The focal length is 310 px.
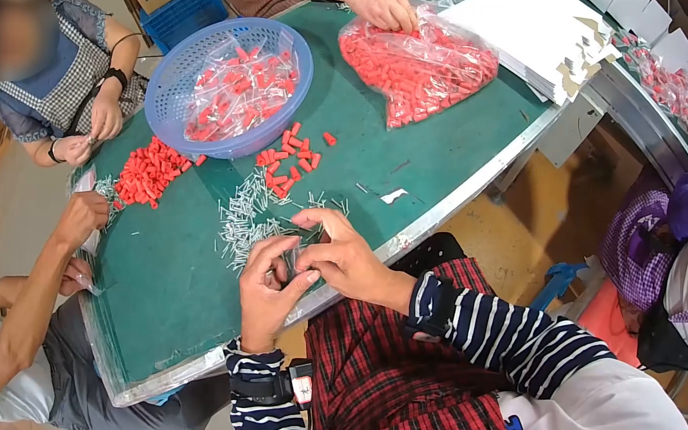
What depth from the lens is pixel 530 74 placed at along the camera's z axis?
418 millimetres

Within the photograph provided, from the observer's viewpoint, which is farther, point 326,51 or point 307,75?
point 326,51

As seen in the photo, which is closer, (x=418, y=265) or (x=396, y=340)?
(x=396, y=340)

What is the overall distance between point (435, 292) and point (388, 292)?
5.4 centimetres

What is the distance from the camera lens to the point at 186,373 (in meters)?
0.376

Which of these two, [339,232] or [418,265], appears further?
[418,265]

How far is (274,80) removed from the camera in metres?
0.440

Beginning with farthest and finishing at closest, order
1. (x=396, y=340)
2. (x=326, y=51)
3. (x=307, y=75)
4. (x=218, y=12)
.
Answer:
1. (x=218, y=12)
2. (x=326, y=51)
3. (x=396, y=340)
4. (x=307, y=75)

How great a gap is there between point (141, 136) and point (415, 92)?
56.2 centimetres

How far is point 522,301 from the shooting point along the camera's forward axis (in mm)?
990

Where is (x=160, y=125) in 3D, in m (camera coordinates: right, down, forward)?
(-0.281, -0.132, 0.397)

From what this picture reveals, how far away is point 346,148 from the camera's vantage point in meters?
0.460

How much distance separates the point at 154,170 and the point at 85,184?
22.5 cm

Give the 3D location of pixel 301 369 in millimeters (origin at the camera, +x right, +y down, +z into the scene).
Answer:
(-50, 195, 349)

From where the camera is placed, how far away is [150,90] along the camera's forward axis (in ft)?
1.295

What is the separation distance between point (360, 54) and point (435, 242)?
380 mm

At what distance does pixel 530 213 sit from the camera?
43.32 inches

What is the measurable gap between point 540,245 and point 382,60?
1.004 m

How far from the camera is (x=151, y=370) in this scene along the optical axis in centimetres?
38.3

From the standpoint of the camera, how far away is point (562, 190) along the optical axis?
1089 mm

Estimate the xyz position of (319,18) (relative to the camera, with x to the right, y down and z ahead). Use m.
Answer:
(-0.048, -0.431, 0.578)

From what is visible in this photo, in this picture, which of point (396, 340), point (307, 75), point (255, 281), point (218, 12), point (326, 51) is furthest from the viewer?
point (218, 12)

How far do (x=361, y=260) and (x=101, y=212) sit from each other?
1.523ft
